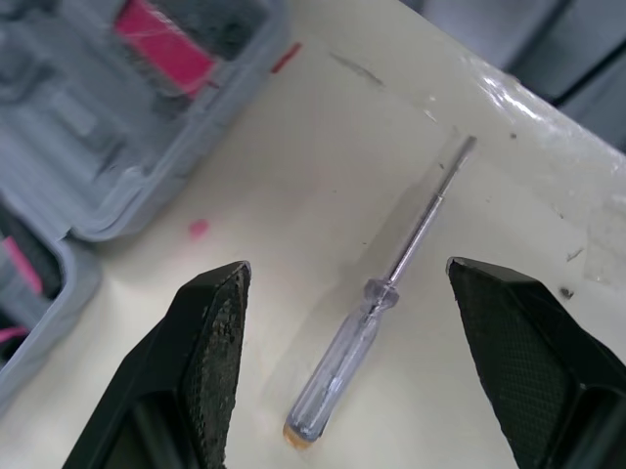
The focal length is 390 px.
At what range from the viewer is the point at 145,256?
161 millimetres

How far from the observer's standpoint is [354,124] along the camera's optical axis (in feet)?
0.504

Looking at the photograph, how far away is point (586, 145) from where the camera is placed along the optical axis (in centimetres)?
14.4

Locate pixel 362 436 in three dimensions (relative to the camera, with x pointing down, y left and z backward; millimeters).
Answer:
(76, -18, -146)

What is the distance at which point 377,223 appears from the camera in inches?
5.93

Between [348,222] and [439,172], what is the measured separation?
40mm

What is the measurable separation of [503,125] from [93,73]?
0.165 metres

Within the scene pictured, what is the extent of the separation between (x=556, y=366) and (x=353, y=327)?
0.092 m

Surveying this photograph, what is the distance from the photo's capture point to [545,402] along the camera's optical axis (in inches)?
2.50

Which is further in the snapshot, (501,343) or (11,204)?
(11,204)

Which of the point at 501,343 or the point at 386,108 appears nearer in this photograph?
the point at 501,343

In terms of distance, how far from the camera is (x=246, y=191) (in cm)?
15.6

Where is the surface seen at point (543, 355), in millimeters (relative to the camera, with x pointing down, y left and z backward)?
(20, -38, -63)

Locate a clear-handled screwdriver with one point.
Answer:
[352, 348]

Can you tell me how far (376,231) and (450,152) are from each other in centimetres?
4.2

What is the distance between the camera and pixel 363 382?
5.78 inches

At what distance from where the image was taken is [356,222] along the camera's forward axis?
152 millimetres
